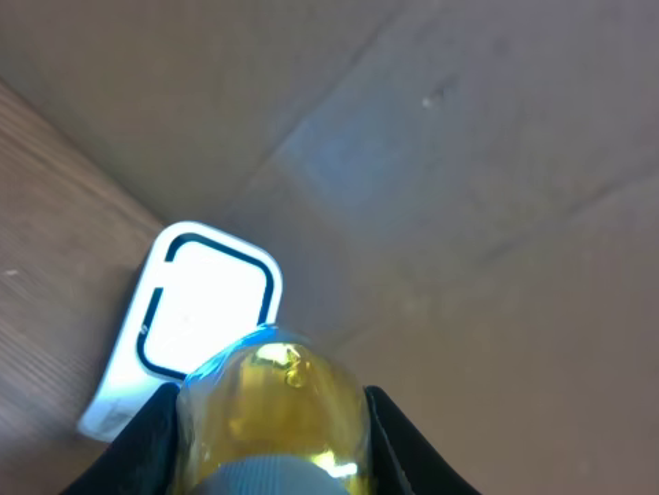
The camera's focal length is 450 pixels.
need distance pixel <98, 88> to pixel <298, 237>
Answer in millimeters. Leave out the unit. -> 185
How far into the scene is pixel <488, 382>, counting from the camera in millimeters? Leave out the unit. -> 339
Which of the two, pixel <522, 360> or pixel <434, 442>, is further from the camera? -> pixel <434, 442>
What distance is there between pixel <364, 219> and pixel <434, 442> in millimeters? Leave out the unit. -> 220
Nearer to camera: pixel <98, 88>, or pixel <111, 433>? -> pixel <111, 433>
